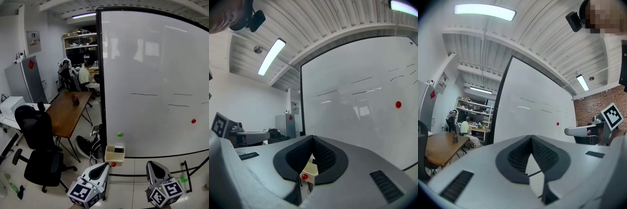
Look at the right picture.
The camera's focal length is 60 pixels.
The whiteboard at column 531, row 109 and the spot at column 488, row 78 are 356 cm apart.
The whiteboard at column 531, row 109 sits 47 cm from the camera.
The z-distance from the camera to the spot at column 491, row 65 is 217 cm.
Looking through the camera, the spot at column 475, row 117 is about 302 cm away.
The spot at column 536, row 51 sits 147 cm from the camera.
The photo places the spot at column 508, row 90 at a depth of 41 cm.
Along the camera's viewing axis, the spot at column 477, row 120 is 305 cm out.
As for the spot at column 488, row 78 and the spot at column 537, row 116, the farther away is the spot at column 488, row 78.
